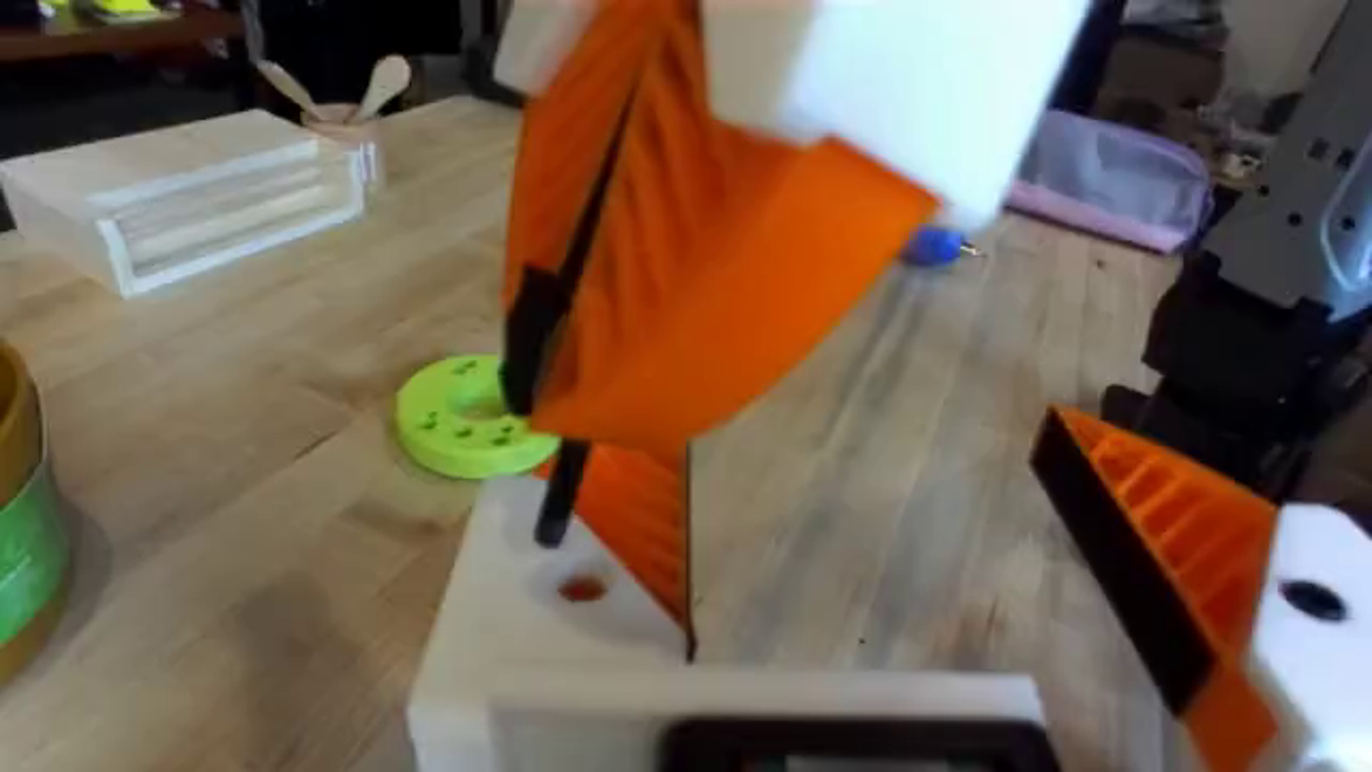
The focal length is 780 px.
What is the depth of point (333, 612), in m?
0.333
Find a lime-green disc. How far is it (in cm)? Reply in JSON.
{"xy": [464, 438], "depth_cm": 40.2}
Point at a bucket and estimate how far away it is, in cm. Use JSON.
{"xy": [31, 526], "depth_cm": 27.3}
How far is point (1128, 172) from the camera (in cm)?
79.8
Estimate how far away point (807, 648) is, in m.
0.351
